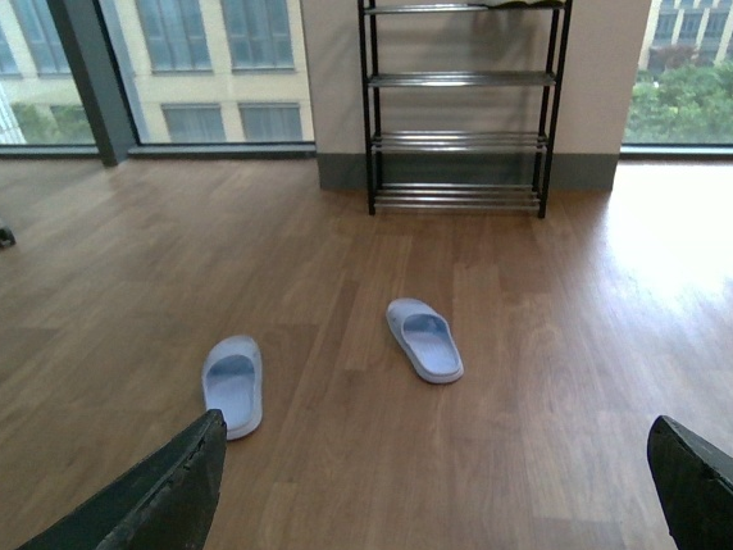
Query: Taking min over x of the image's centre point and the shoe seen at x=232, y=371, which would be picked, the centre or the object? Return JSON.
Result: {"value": "the object"}
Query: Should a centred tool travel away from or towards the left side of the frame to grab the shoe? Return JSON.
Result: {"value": "towards"}
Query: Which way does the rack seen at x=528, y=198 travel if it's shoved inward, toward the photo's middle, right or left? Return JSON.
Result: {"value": "left"}
